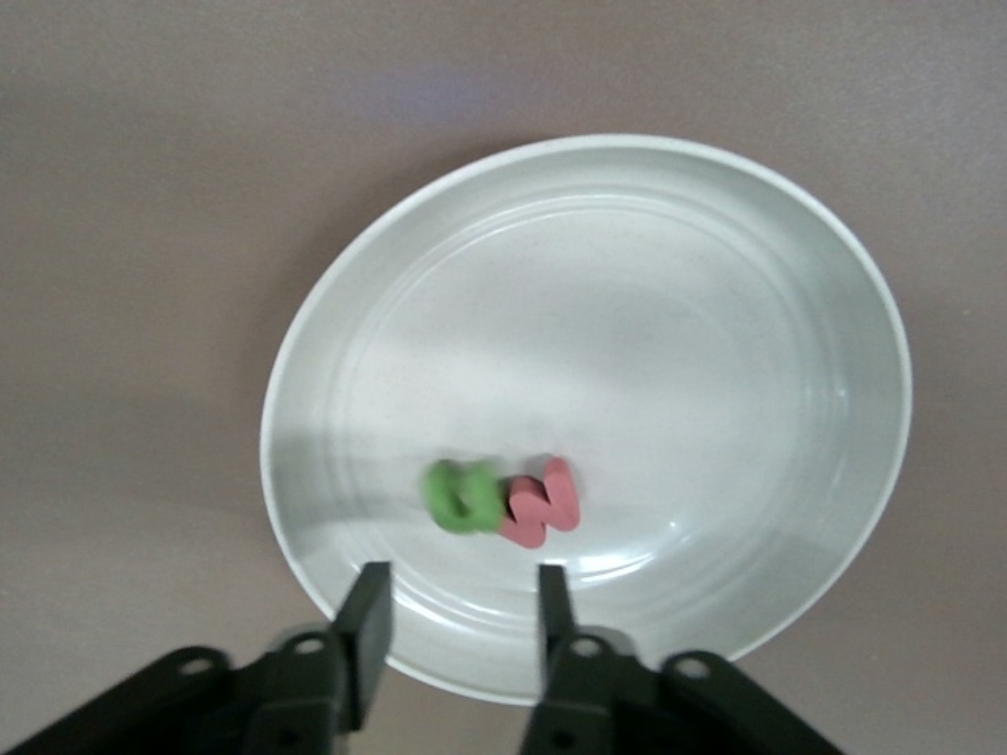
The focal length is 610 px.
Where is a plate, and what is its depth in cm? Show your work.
Position in the image: (634, 307)
Edges: (263, 480), (905, 343)
Size in pixels = √((905 − 263)² + (480 − 343)²) = 656 px
Real size ≈ 19.0 cm
Depth = focal length × real size ÷ size in pixels = 610 × 19.0 ÷ 656 = 17.7 cm
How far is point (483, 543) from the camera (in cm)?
21.6
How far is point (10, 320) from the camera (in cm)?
17.9
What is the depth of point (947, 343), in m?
0.203
